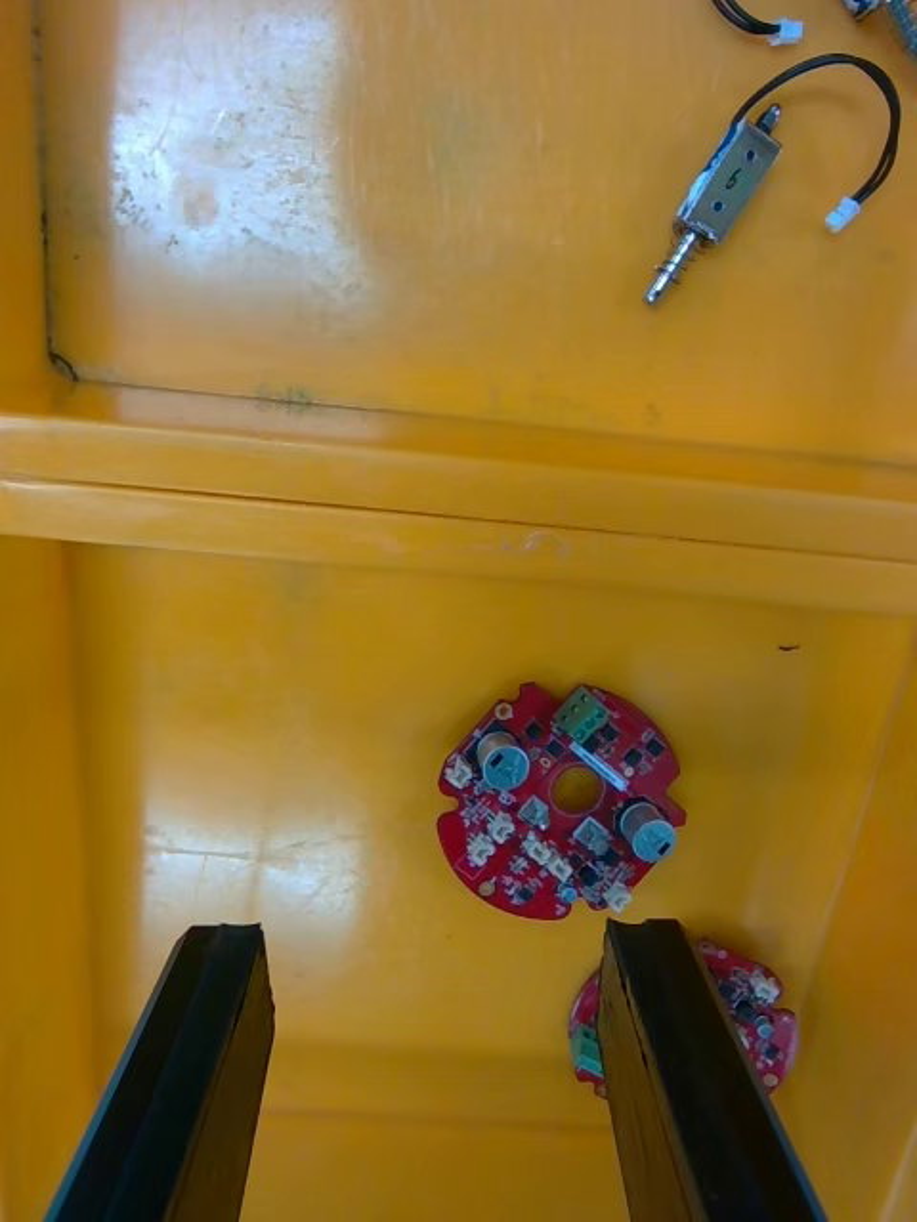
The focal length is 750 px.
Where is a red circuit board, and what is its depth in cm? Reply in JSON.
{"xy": [520, 850], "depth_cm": 27.5}
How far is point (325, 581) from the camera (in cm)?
26.0
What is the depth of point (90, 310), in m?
0.233
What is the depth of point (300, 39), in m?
0.212
